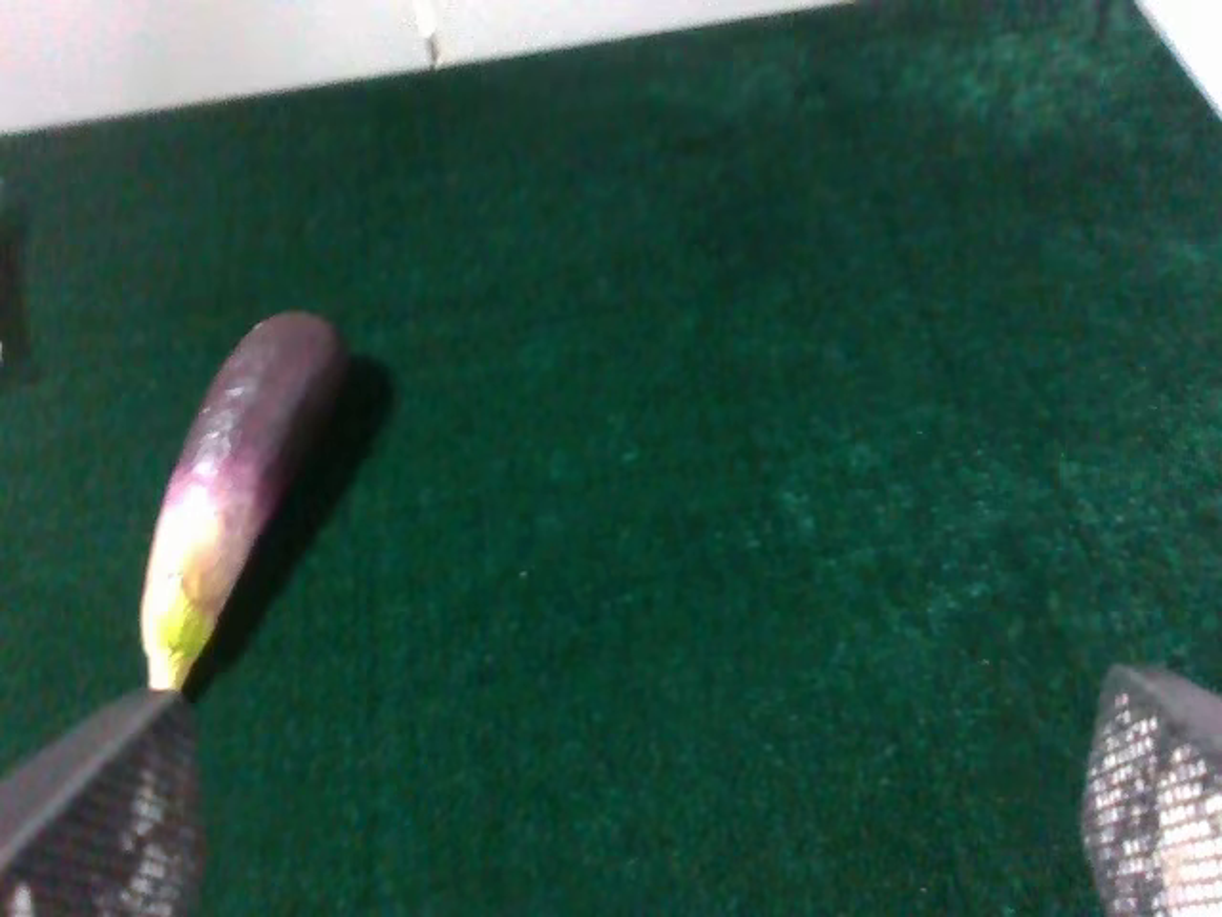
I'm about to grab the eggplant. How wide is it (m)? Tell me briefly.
Probably around 0.039 m.
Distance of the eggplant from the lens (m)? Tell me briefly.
0.452 m, roughly.
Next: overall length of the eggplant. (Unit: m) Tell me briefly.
Estimated 0.146 m.
